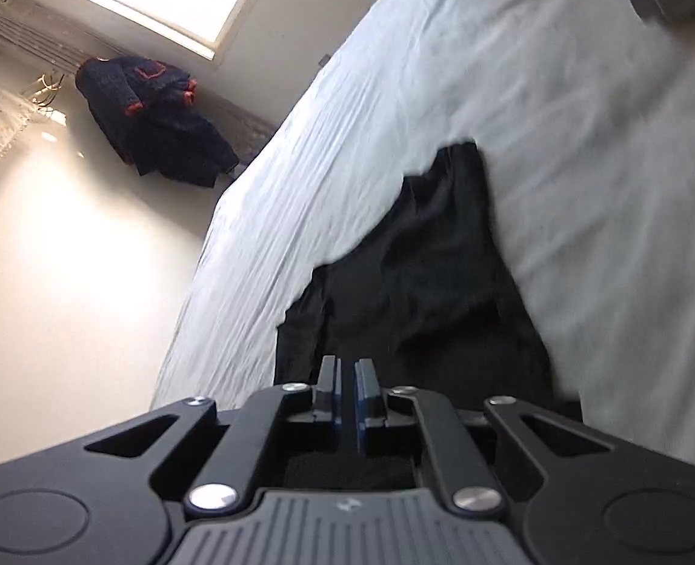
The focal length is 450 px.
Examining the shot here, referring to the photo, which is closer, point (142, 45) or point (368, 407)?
point (368, 407)

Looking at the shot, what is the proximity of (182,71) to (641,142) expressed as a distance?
8.983 ft

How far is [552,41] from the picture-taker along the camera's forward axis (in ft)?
1.073

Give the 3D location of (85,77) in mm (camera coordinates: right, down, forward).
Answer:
(-1624, -1245, 2230)

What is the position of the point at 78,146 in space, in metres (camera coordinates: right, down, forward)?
(-1.680, -0.826, 2.354)

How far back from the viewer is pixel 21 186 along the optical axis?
6.571 feet

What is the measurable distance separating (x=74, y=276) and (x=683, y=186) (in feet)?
7.932

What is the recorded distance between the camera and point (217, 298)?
115.9 centimetres

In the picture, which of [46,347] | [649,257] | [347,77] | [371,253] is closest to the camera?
[649,257]

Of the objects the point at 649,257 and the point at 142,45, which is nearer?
the point at 649,257

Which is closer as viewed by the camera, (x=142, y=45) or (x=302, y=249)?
(x=302, y=249)

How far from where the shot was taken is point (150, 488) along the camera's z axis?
2.30 inches

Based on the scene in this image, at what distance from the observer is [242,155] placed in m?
2.690

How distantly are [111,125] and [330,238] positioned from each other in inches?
93.68

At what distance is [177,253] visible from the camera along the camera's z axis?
2460 millimetres

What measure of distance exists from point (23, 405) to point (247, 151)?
196.5 centimetres

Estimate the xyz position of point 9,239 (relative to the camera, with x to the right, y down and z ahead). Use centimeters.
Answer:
(-175.8, -19.6, 185.2)

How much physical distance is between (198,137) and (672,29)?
2541mm

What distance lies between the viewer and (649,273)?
19.1 centimetres

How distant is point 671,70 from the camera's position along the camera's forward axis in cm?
20.5

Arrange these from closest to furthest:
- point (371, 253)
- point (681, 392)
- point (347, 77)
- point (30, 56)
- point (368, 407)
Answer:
point (368, 407) < point (681, 392) < point (371, 253) < point (347, 77) < point (30, 56)

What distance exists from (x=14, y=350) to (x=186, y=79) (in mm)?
1793

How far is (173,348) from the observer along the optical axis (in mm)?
1493
